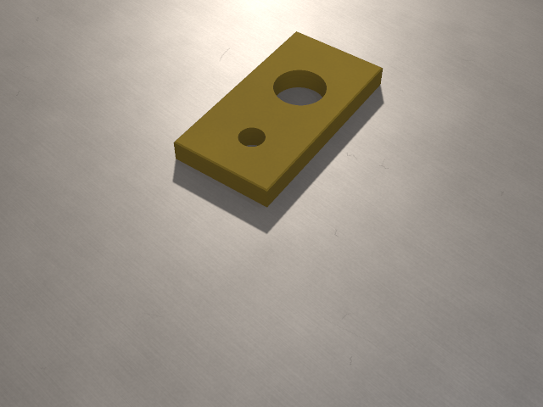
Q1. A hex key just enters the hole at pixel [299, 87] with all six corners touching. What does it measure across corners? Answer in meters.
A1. 0.02

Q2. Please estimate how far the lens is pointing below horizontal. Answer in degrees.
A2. 49

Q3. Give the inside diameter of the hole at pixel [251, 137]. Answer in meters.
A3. 0.01

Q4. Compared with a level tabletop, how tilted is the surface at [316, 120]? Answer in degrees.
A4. 0

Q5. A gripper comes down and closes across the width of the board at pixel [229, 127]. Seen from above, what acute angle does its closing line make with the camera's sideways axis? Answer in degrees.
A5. 35

